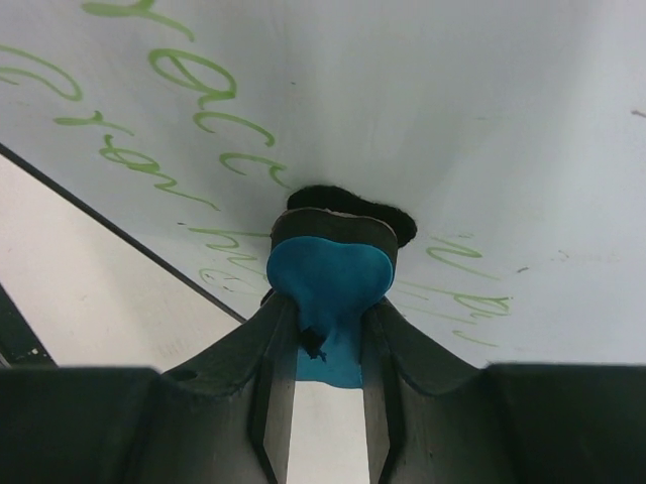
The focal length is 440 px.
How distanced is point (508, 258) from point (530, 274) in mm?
11

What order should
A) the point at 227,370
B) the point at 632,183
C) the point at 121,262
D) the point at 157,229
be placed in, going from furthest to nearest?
1. the point at 121,262
2. the point at 157,229
3. the point at 632,183
4. the point at 227,370

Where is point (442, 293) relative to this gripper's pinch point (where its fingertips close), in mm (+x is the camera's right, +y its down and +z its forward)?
(42, 1, 9)

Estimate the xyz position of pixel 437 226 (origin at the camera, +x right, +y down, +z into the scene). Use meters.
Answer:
(0.033, -0.005, 0.126)

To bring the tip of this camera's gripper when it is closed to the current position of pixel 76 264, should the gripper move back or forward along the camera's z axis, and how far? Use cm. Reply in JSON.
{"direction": "forward", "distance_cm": 7.4}

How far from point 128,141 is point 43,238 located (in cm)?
12.2

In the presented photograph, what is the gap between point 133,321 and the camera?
0.242 meters

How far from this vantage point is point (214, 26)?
0.090 metres

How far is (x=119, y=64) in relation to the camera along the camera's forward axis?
0.341 feet

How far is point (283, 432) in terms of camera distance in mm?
105

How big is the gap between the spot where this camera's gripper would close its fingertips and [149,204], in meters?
0.070

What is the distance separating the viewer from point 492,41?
0.259 ft

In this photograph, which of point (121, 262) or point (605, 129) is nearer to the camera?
point (605, 129)

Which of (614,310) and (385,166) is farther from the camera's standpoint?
(614,310)

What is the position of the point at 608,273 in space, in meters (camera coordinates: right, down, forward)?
(0.085, 0.010, 0.127)

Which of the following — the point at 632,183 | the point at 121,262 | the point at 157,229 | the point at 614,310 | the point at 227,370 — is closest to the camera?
the point at 227,370

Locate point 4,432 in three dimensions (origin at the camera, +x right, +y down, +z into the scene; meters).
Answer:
(-0.022, 0.013, 0.031)

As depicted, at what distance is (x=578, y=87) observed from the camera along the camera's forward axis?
82 mm

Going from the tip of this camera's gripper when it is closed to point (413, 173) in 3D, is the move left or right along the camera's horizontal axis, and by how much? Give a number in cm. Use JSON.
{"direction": "right", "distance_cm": 2.1}

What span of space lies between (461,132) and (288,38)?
0.139 ft

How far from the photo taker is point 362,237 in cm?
11.4

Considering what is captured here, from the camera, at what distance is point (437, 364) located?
80mm

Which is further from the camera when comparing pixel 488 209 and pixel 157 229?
pixel 157 229

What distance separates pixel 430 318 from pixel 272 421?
10.7cm

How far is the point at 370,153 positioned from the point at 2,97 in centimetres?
10.4

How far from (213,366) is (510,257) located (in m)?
0.094

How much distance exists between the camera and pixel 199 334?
254 mm
